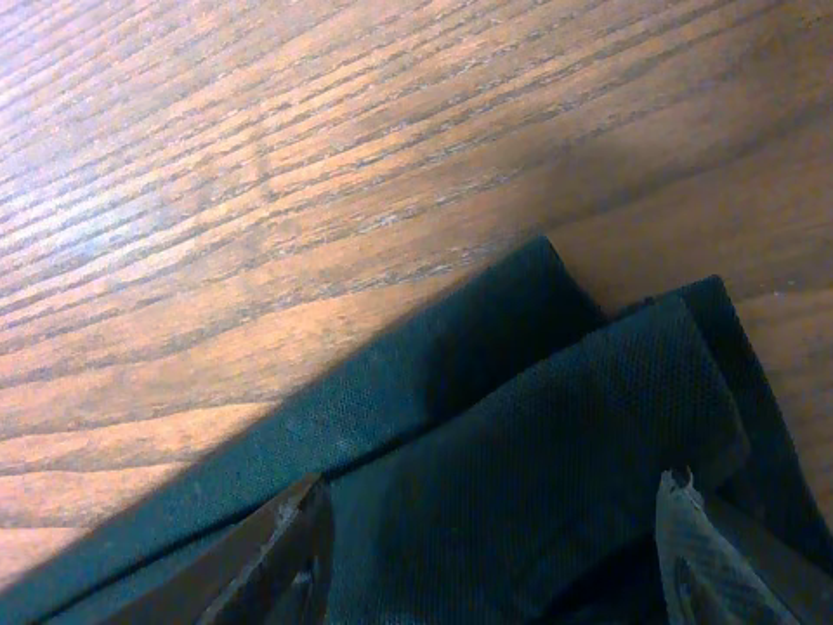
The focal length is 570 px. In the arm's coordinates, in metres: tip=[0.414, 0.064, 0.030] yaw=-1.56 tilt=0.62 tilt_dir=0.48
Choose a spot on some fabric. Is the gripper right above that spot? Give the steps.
Fabric: at (493, 433)
Going straight down, the gripper lands at: (523, 491)
Gap right in the image ≈ -0.006 m
Gap up in the image ≈ 0.012 m
Image right, in the arm's axes = (cos(yaw), sin(yaw)) = (cos(-1.56), sin(-1.56)) = (0.011, -1.000)
Image up, in the arm's axes = (-sin(yaw), cos(yaw)) = (1.000, 0.011)
Move = gap right · image right + gap up · image up = -0.006 · (0.011, -1.000) + 0.012 · (1.000, 0.011) = (0.012, 0.006) m
New position = tip + move = (0.414, 0.064) + (0.012, 0.006) = (0.426, 0.070) m
Distance to move = √(0.012² + 0.006²) = 0.013 m
Lined up (within 0.02 m)? 0.013 < 0.02, so yes
